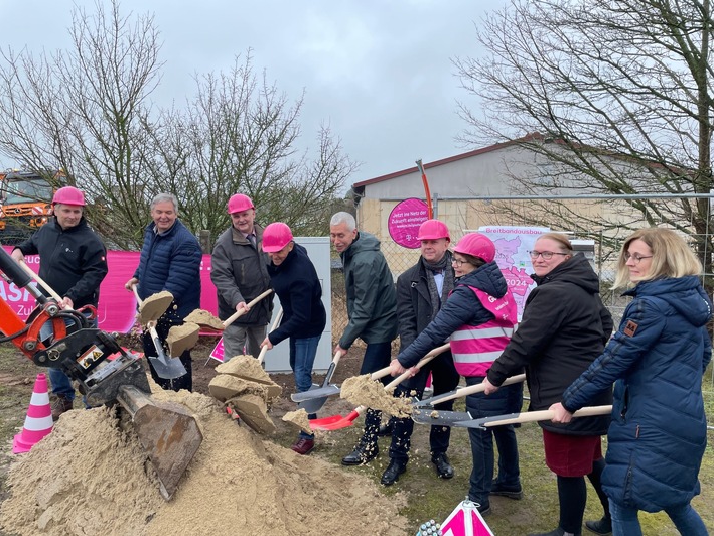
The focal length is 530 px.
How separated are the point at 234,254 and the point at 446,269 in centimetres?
201

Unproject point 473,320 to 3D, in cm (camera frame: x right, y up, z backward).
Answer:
(73, -33, -334)

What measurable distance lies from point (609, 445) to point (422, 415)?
1048mm

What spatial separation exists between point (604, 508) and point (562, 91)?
7039 mm

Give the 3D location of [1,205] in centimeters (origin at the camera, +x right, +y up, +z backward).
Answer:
(-650, 115, -974)

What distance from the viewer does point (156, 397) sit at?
3.61 meters

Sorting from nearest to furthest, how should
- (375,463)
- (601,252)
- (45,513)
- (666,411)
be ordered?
1. (666,411)
2. (45,513)
3. (375,463)
4. (601,252)

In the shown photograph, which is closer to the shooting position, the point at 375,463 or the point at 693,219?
the point at 375,463

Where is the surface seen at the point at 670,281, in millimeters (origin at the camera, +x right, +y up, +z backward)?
(1409, -61, -2402)

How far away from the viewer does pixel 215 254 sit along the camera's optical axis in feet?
15.8

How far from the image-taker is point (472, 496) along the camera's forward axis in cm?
341

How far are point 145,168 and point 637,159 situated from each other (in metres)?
7.88

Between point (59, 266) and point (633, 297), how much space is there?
15.0ft

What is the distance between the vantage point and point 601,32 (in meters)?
7.96

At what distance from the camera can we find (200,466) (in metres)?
3.03

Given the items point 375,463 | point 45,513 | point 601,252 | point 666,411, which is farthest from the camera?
point 601,252

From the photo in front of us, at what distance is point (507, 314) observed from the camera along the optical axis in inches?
132

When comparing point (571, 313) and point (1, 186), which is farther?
point (1, 186)

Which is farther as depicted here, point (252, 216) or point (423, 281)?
point (252, 216)

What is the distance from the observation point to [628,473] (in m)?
2.45

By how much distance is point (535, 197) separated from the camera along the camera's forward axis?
525 cm

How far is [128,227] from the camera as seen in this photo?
8.58 metres

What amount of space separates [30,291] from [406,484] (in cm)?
283
